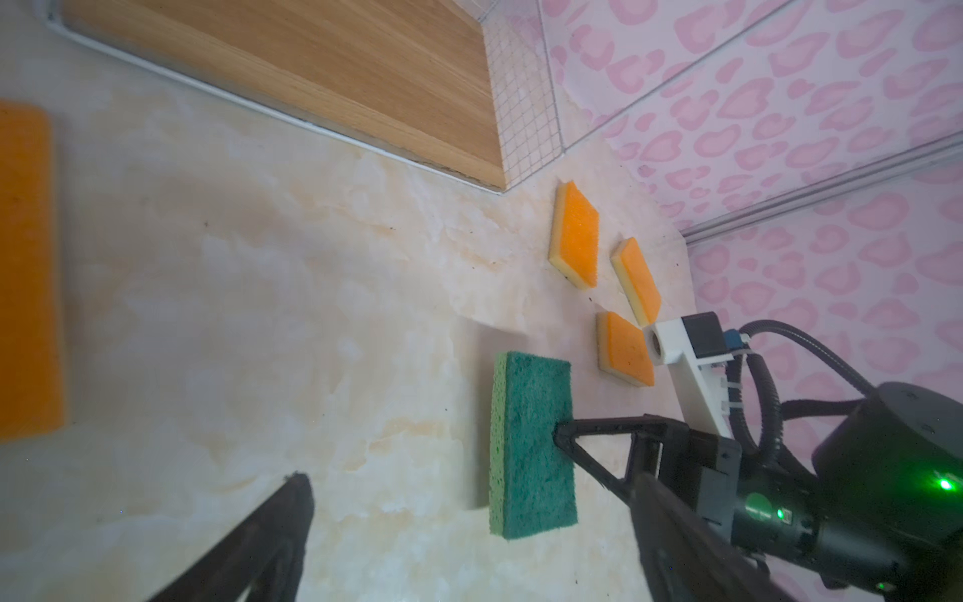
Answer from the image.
<question>Looking at this frame, how far are the fingertips from the green sponge? Answer in mm.</question>
<answer>About 160 mm</answer>
